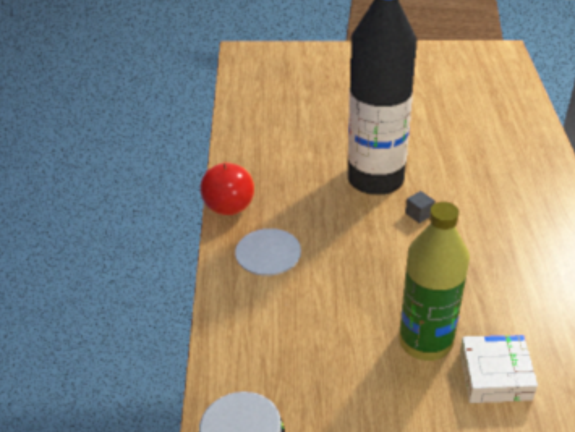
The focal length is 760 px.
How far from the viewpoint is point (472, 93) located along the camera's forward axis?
1.329 meters

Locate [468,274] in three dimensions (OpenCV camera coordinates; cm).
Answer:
(24.3, 7.8, 100.0)

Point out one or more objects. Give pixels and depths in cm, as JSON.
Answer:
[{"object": "bottle", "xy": [381, 93], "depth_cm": 101.0}, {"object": "coaster", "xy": [268, 251], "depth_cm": 104.1}]

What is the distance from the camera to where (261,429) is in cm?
72.5

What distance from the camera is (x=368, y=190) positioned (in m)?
1.125

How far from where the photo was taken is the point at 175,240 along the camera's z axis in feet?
7.214

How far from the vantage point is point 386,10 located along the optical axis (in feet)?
3.151

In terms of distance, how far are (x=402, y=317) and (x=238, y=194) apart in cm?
30.5

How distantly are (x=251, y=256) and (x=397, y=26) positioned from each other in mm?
355

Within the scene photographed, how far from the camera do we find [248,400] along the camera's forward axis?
2.461 ft

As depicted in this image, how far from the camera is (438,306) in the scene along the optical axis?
0.831 m

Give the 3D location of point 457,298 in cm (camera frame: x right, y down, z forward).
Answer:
(19.0, 9.2, 83.4)

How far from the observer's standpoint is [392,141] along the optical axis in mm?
1066
